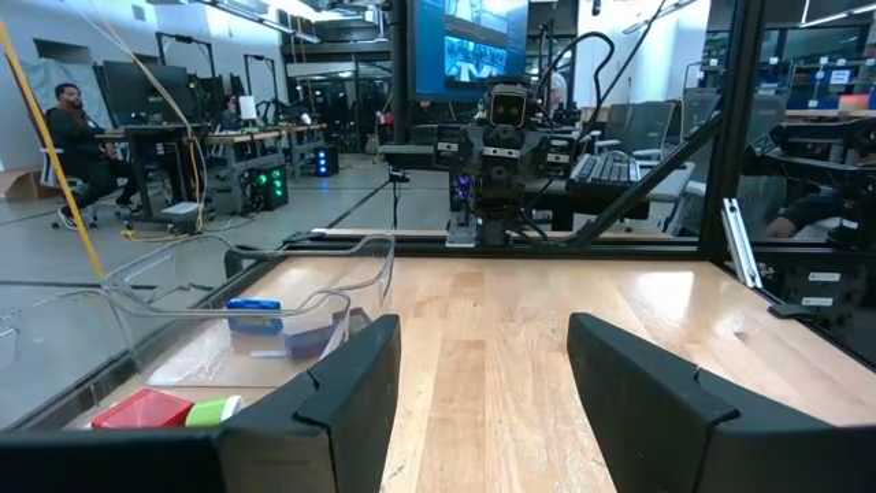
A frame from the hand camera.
In the gripper's forward direction, the gap from the tips to the red charger measures 17.6 cm.
Horizontally, the red charger is offset from the gripper to the left.
Going by the hand-eye camera, the hand must shift toward the red charger down.
